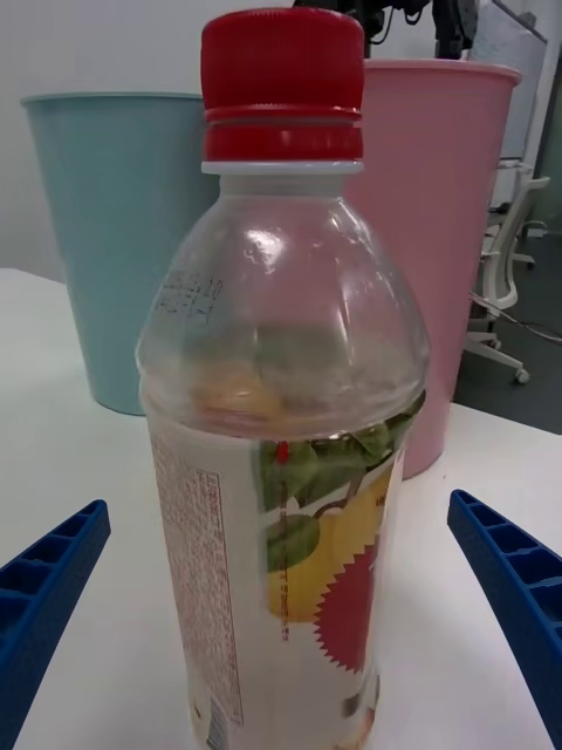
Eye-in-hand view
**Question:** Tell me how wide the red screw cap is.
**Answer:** 2.9 cm

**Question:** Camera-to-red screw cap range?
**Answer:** 7.5 cm

